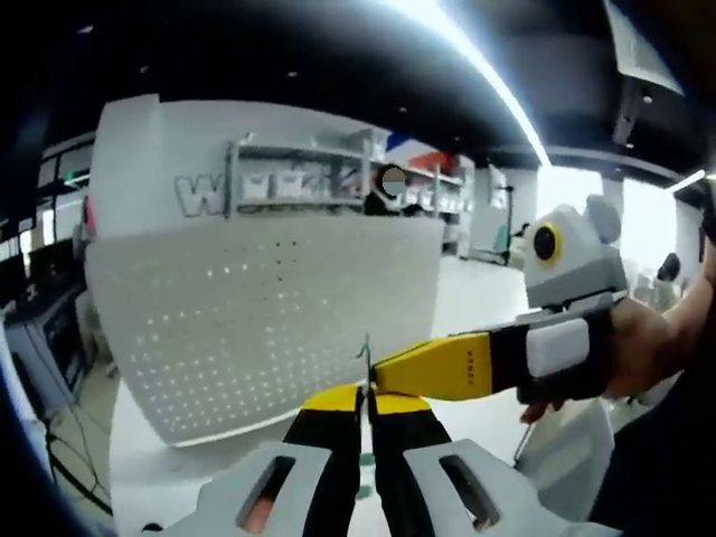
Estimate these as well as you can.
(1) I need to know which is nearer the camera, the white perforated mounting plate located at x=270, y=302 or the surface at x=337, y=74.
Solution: white perforated mounting plate located at x=270, y=302
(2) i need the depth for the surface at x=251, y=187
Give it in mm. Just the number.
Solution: 1887
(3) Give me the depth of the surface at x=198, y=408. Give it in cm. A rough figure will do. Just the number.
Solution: 28
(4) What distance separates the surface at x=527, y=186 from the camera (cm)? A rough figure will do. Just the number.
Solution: 416
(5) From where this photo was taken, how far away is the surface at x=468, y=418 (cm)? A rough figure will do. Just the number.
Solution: 38
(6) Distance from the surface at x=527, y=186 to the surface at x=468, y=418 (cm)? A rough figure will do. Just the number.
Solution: 564
